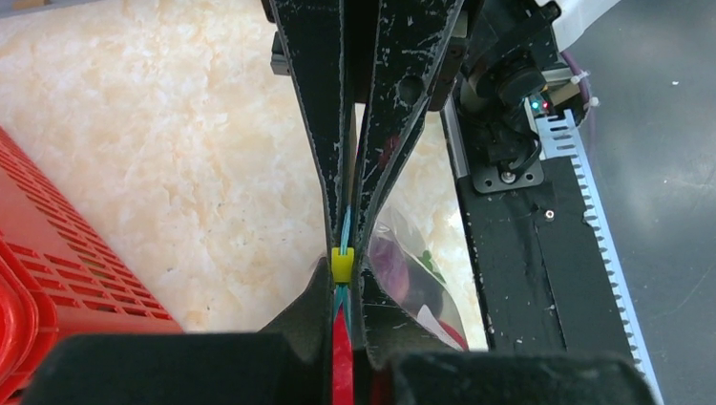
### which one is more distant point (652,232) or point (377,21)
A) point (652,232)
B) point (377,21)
A)

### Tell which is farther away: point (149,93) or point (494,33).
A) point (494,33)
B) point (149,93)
B)

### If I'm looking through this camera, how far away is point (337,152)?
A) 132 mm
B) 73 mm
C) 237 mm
A)

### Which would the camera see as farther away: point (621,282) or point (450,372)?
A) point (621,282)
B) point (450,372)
A)

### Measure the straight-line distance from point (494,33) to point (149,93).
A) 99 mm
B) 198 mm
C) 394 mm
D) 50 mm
C)

